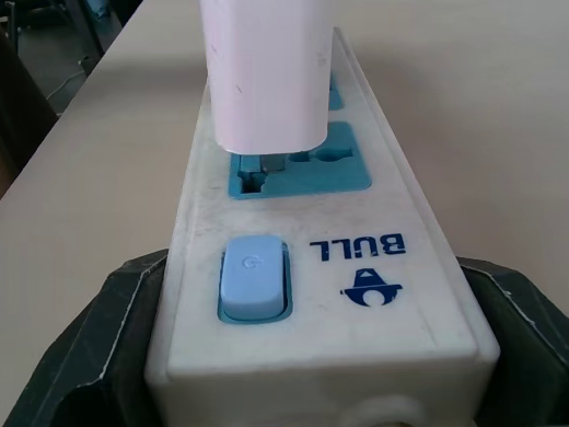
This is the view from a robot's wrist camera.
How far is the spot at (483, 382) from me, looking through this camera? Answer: 6.7 centimetres
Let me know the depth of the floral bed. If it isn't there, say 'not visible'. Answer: not visible
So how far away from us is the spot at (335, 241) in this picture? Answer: 8.2 centimetres
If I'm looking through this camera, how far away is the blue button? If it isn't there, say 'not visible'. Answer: 7.2 centimetres
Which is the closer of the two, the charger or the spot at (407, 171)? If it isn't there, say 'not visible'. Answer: the charger
